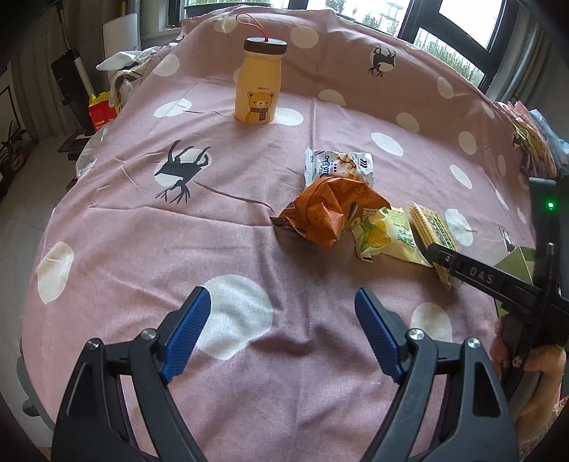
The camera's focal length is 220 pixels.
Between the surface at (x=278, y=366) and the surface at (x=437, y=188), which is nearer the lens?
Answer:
surface at (x=278, y=366)
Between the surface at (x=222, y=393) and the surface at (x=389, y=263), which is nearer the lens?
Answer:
surface at (x=222, y=393)
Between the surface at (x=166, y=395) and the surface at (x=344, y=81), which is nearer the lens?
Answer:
surface at (x=166, y=395)
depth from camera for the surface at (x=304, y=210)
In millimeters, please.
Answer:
176
